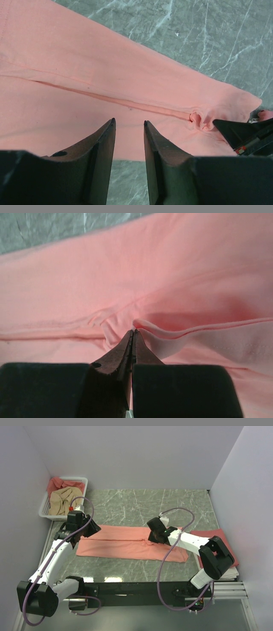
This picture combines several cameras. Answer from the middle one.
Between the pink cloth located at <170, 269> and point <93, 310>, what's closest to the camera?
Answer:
pink cloth located at <170, 269>
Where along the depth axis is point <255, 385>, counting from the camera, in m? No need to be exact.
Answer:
0.16
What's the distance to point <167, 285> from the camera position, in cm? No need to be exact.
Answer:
16
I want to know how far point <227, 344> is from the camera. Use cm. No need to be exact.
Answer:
15
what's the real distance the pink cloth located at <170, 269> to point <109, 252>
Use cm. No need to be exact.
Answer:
7
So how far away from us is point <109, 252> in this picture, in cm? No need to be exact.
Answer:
17
